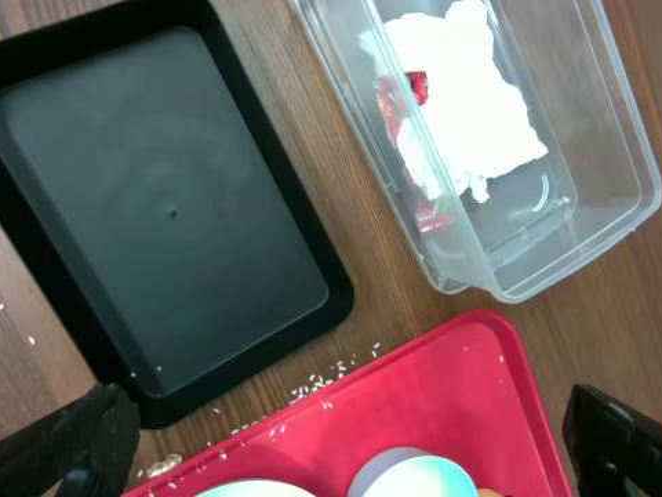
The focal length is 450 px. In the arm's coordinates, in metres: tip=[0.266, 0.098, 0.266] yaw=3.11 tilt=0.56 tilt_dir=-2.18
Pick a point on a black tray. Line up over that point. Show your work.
Black tray: at (99, 116)
Going straight down, the gripper lands at: (237, 292)
Offset right in the picture ≈ -0.100 m
Offset up in the picture ≈ 0.132 m
Picture right, in the arm's axes = (cos(yaw), sin(yaw)) = (cos(3.11), sin(3.11)) = (-1.000, 0.032)
Picture up, in the arm's axes = (-sin(yaw), cos(yaw)) = (-0.032, -1.000)
Move = offset right × picture right + offset up × picture up = -0.100 × (-1.000, 0.032) + 0.132 × (-0.032, -1.000) = (0.096, -0.135) m
New position = tip + move = (0.266, 0.098) + (0.096, -0.135) = (0.362, -0.037) m
Length of the move = √(0.096² + (-0.135)²) = 0.166 m
Lined up before moving (within 0.02 m)? 0.166 ≥ 0.02, so no
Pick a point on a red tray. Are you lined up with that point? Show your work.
Red tray: at (443, 399)
Going straight down, the gripper lands at: (237, 292)
Offset right in the picture ≈ 0.189 m
Offset up in the picture ≈ -0.105 m
Picture right, in the arm's axes = (cos(yaw), sin(yaw)) = (cos(3.11), sin(3.11)) = (-1.000, 0.032)
Picture up, in the arm's axes = (-sin(yaw), cos(yaw)) = (-0.032, -1.000)
Move = offset right × picture right + offset up × picture up = 0.189 × (-1.000, 0.032) + (-0.105) × (-0.032, -1.000) = (-0.186, 0.111) m
New position = tip + move = (0.266, 0.098) + (-0.186, 0.111) = (0.080, 0.209) m
Length of the move = √((-0.186)² + 0.111²) = 0.217 m
Lined up (within 0.02 m)? 0.217 ≥ 0.02, so no
